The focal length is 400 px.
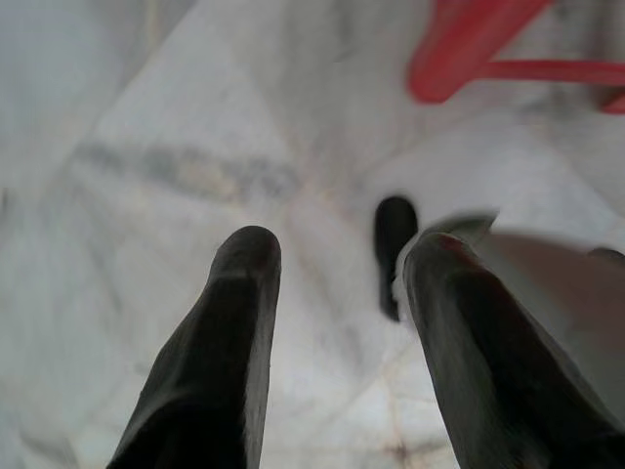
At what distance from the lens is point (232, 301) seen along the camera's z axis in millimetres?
68

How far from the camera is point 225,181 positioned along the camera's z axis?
25.72 inches

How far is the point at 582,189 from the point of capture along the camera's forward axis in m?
0.603

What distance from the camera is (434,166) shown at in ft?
2.028

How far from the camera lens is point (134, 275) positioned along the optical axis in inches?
27.11

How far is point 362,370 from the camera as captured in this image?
2.170 feet

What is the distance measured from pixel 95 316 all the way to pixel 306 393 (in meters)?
0.403

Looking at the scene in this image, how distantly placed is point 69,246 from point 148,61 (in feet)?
1.153

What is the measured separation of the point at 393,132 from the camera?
0.618 metres

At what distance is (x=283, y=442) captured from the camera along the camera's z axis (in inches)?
27.20

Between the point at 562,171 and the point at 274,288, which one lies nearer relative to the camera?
the point at 274,288

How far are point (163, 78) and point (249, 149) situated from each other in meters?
0.185

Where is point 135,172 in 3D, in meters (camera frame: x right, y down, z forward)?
(-0.303, -0.106, 0.668)

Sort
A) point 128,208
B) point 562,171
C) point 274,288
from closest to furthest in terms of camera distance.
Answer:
point 274,288
point 562,171
point 128,208

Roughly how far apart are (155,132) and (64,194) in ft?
0.663

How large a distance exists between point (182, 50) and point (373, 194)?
15.38 inches

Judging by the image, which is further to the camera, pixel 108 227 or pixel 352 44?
pixel 108 227

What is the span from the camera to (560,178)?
1.983 ft

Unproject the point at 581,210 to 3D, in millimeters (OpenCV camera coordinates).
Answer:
(415, -38, 606)

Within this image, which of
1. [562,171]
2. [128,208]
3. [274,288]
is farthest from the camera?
[128,208]

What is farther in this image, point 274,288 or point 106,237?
point 106,237

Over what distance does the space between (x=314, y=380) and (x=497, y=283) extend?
642 mm

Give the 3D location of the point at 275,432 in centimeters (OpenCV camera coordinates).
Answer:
(-6.7, 34.6, 69.0)
